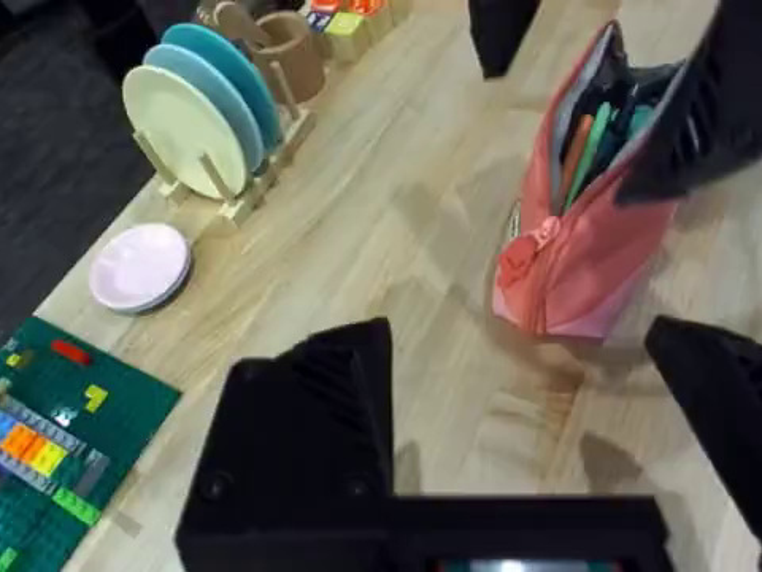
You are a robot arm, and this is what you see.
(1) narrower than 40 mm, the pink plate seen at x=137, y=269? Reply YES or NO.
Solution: NO
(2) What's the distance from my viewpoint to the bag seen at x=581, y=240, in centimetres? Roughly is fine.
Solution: 32 cm
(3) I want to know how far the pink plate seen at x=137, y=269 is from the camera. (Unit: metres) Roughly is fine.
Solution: 0.46 m
